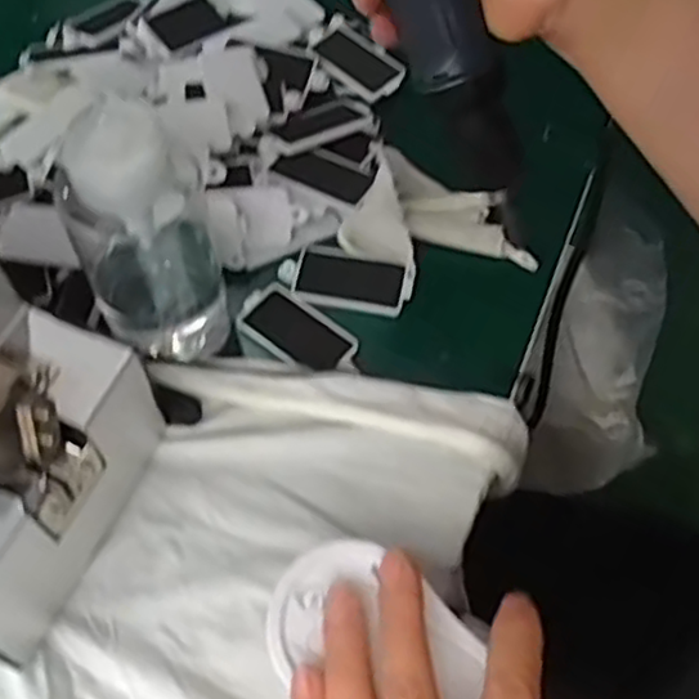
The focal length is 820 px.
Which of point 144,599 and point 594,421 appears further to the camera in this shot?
point 594,421

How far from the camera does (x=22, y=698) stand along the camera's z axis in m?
0.340

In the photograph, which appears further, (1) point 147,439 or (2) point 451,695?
(1) point 147,439

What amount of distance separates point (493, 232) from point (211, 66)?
0.195 metres

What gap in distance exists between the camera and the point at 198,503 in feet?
1.268

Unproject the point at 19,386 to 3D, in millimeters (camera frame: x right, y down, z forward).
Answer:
(-126, 14, 311)

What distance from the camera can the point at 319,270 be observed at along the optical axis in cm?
44.6

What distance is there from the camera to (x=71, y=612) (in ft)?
1.189

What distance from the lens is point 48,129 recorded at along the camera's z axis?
1.524 feet

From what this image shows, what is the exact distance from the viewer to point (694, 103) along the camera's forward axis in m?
0.340

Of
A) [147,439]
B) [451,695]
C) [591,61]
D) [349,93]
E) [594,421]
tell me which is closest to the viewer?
[451,695]

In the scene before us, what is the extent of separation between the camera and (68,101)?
489mm

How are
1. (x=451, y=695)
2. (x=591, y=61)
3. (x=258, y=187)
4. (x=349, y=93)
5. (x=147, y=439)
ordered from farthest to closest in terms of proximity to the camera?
1. (x=349, y=93)
2. (x=258, y=187)
3. (x=147, y=439)
4. (x=591, y=61)
5. (x=451, y=695)

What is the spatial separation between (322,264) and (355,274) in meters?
0.019

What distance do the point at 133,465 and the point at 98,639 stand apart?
3.14 inches

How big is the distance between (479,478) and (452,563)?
4.5 cm

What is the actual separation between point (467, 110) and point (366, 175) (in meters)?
0.106

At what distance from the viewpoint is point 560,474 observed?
1.029m

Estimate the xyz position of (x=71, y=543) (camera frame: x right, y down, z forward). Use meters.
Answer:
(-0.127, 0.089, 0.372)

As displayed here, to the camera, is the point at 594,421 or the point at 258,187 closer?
the point at 258,187

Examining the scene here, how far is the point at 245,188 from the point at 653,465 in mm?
848

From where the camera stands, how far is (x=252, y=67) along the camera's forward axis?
1.598ft

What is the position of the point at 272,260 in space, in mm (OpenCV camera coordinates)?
(-43, -49, 455)
